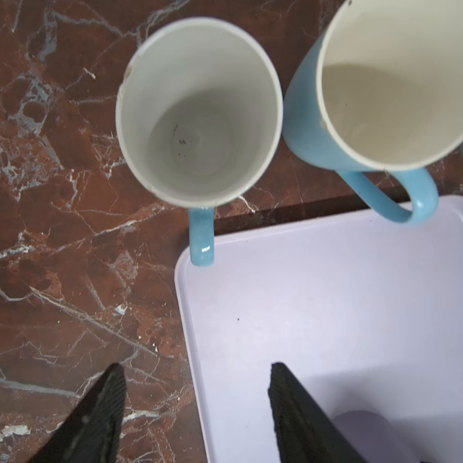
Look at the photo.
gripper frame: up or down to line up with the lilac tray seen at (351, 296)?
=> down
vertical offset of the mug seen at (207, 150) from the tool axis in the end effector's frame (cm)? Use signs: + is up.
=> 4.5
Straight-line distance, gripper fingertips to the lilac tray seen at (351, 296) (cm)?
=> 20.9
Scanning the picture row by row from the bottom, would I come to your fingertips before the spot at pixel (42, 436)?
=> no
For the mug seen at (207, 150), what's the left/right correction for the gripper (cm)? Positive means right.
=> 1.2
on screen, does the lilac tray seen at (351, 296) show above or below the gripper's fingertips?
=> above
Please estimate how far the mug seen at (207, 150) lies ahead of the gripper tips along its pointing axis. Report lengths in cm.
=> 17.1
